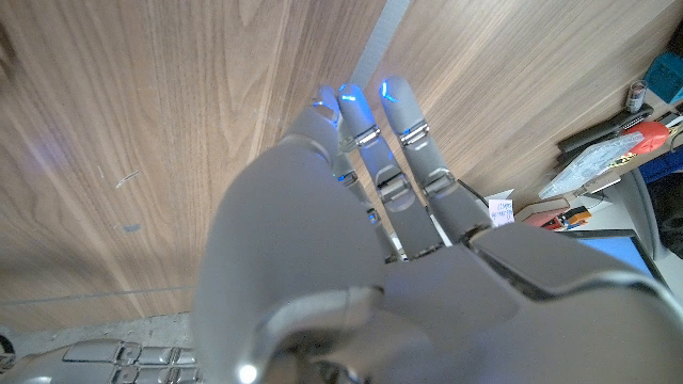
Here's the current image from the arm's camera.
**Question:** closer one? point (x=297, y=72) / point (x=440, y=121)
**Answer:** point (x=297, y=72)

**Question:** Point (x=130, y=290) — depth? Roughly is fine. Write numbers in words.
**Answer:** nineteen inches

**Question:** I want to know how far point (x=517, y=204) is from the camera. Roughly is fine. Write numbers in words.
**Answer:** thirty inches

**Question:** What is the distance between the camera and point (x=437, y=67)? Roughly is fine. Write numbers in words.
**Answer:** nine inches

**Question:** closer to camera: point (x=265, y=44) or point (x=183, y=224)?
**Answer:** point (x=265, y=44)

